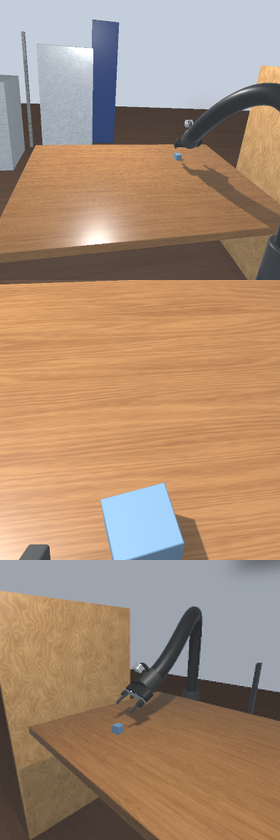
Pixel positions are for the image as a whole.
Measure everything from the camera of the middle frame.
L/R offset to the cube from the tips?
left: 2.3 cm
how much further does the gripper need to advance to be level with the cube
around 5.3 cm
